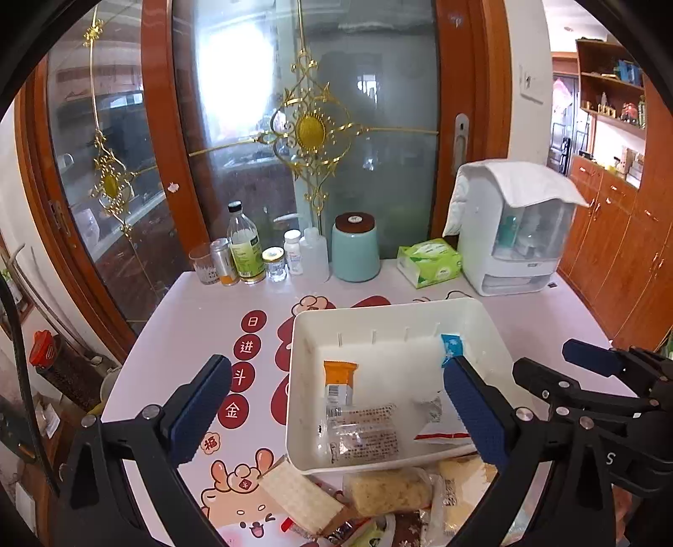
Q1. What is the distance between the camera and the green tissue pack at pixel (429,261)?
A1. 21.4 inches or so.

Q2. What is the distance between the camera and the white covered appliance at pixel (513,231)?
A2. 17.3 inches or so.

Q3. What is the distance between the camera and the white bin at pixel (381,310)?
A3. 16.1 inches or so.

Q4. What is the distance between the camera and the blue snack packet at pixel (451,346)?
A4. 16.2 inches or so.

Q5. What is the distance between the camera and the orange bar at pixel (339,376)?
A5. 15.2 inches or so.

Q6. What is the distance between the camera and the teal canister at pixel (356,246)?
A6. 21.2 inches or so.

